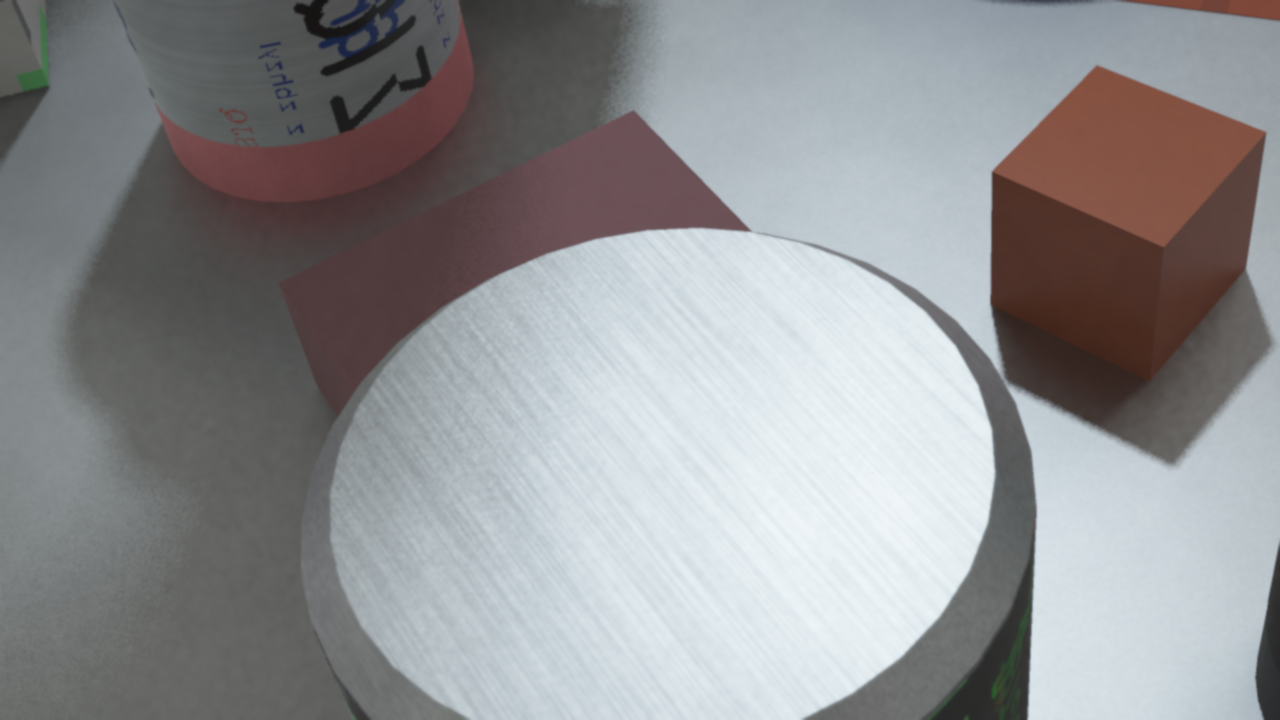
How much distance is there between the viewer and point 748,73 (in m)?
0.402

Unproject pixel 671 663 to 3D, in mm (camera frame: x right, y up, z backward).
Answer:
(3, -28, -177)

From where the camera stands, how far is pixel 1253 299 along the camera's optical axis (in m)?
0.343

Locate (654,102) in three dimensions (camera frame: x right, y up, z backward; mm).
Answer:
(3, 53, -399)

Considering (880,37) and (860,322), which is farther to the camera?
(880,37)

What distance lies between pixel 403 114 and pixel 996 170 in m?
0.124

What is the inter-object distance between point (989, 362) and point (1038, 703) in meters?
0.110

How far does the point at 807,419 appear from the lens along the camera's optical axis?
0.638ft

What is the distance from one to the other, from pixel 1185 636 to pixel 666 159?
12.0 centimetres

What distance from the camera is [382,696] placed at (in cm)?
18.1

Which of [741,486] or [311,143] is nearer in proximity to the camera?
[741,486]

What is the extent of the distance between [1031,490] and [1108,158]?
5.85 inches

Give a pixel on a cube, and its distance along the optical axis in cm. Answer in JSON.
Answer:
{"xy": [1123, 219], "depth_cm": 31.5}

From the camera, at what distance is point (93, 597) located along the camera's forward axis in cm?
33.1

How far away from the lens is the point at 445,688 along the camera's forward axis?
17.8 centimetres

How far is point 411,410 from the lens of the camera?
0.202 meters

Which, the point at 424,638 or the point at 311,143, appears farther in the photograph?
the point at 311,143

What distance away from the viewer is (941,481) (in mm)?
187
